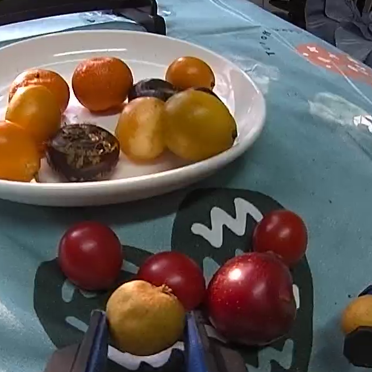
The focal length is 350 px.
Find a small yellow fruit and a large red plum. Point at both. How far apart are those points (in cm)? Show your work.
Small yellow fruit: at (144, 317), depth ≈ 11.3 cm
Large red plum: at (251, 298), depth ≈ 12.8 cm
Difference across the image ≈ 4.1 cm
Depth difference = 12.8 - 11.3 = 1.5 cm
Distance = √(difference across the image² + depth difference²) = √(4.1² + 1.5²) = 4.4 cm
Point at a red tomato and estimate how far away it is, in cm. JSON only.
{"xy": [173, 276], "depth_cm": 14.5}
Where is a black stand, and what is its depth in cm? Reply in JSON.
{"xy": [26, 7], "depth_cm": 37.7}
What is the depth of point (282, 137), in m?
0.263
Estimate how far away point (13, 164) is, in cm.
17.3
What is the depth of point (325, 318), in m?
0.157
